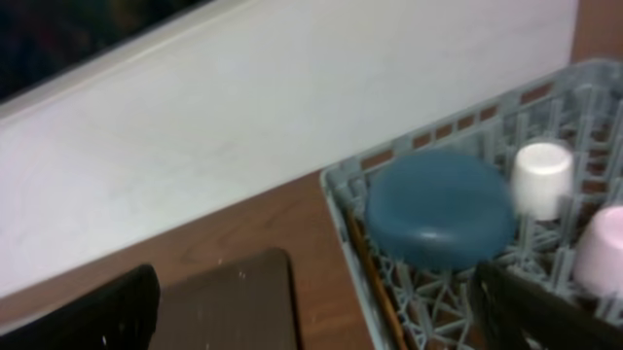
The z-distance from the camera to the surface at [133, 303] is 8.4 cm.
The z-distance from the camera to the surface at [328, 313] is 45.7 cm.
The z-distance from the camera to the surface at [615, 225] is 30.0 cm.
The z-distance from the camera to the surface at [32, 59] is 54.1 cm.
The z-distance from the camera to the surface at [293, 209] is 64.4 cm.
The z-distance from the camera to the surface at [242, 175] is 68.8 cm.
